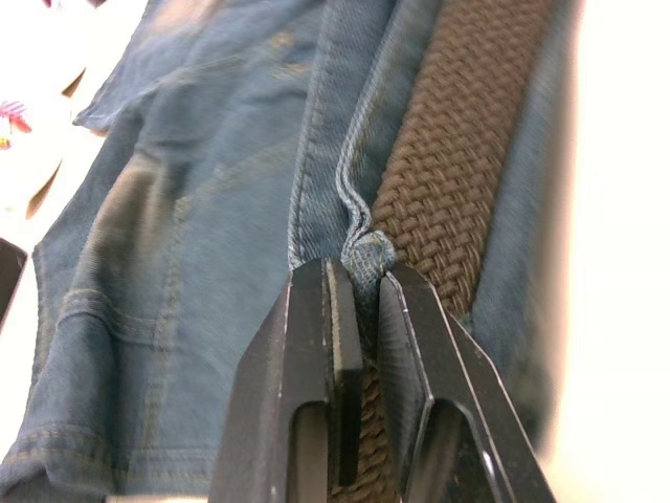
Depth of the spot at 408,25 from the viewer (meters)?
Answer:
Roughly 0.119 meters from the viewpoint.
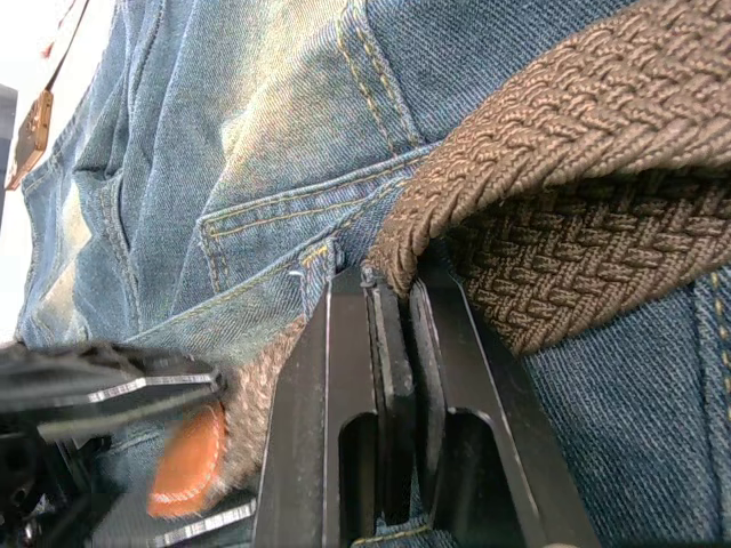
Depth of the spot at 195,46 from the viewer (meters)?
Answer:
Roughly 0.198 meters from the viewpoint.
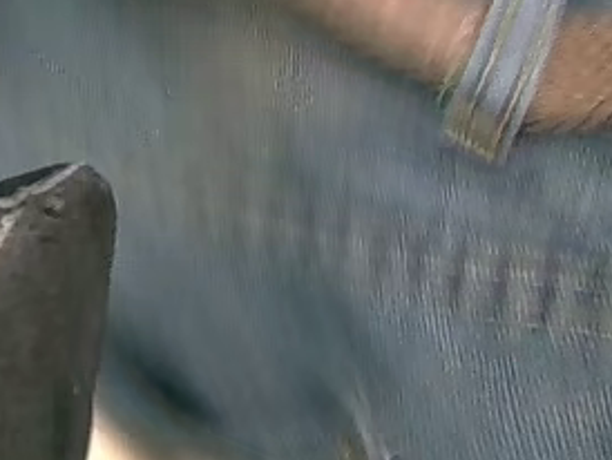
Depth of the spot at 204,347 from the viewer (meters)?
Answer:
Roughly 0.200 meters from the viewpoint.
